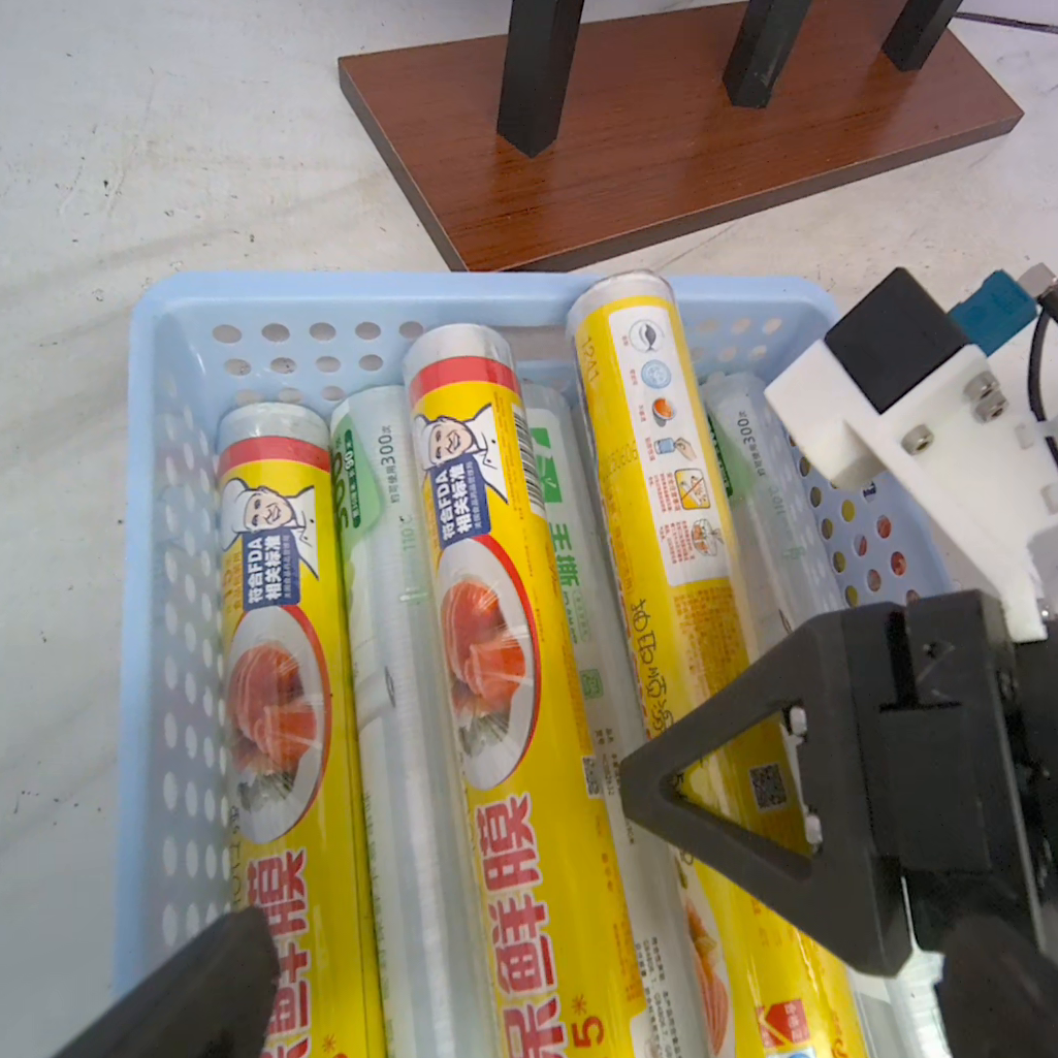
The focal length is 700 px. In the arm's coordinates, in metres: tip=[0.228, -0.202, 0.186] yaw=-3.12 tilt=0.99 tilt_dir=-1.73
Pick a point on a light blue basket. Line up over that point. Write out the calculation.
Light blue basket: at (307, 340)
Going straight down, the gripper lands at: (523, 957)
Gap right in the image ~ -0.085 m
Gap up in the image ~ 0.177 m
Image right, in the arm's axes = (cos(yaw), sin(yaw)) = (cos(-3.12), sin(-3.12)) = (-1.000, -0.022)
Image up, in the arm's axes = (-sin(yaw), cos(yaw)) = (0.022, -1.000)
Move = gap right * image right + gap up * image up = -0.085 * (-1.000, -0.022) + 0.177 * (0.022, -1.000) = (0.089, -0.175) m
Target = tip + move = (0.228, -0.202) + (0.089, -0.175) = (0.317, -0.377) m
Distance to move = sqrt(0.089**2 + (-0.175)**2) = 0.196 m
Lined up already (within 0.02 m)? 0.196 >= 0.02, so no
